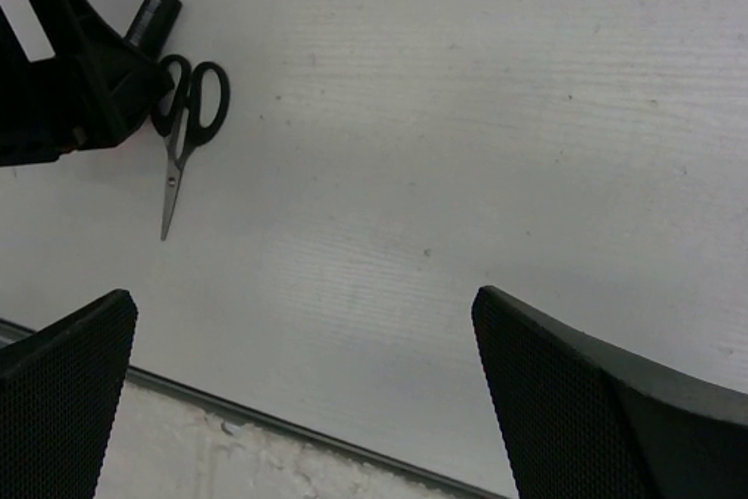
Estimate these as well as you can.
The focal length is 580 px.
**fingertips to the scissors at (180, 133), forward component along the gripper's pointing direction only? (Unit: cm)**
19.5

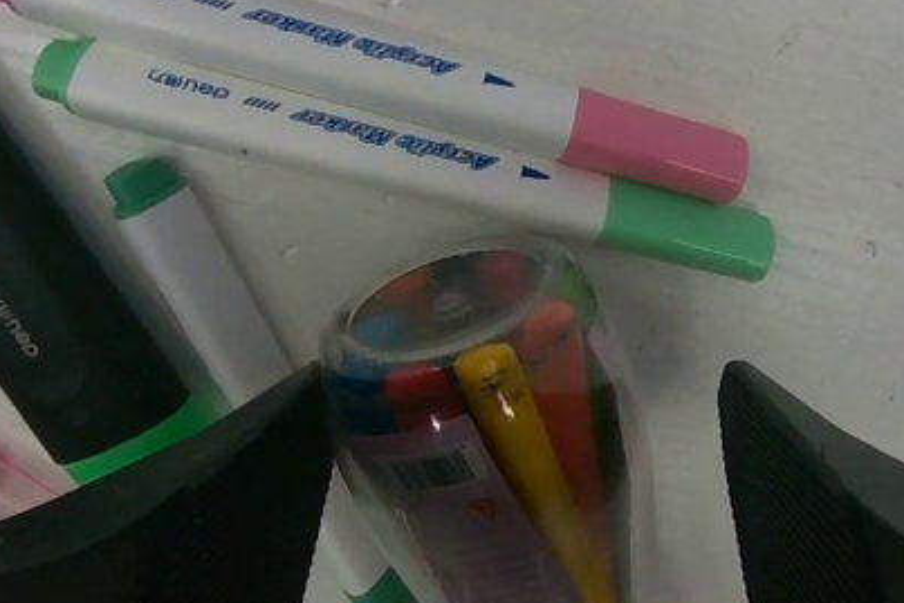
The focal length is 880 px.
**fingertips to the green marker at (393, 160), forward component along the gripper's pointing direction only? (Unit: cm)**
3.0

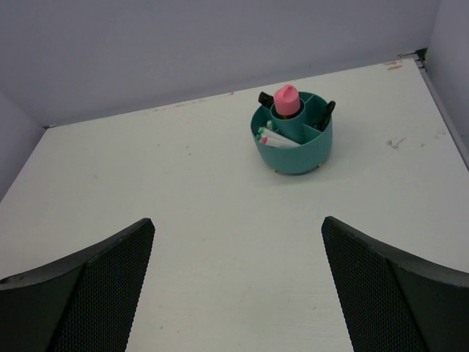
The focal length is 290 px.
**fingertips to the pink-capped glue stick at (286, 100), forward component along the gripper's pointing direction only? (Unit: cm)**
32.5

